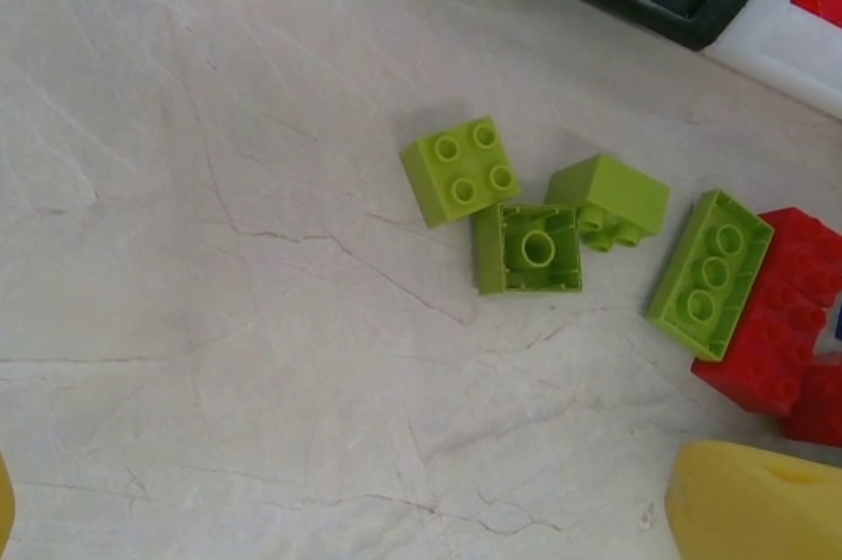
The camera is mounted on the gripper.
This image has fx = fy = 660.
how much to nudge the hand left or right for the lime brick seen at <460, 170>
Report lengths in cm. Just the number. Count right as positive.
4.5
How far is the diagonally turned red lego seen at <757, 374> displaced sideways from the gripper fingers, in cm? Just the number. Positive means right.
16.2
Forward distance along the gripper's pointing direction, fingertips to the diagonally turned red lego seen at <757, 374>, in cm? Just the number.
13.2
How far past the fingertips, in the pointing direction, is the lime brick seen at <460, 170>, in cm? Just the number.
15.3
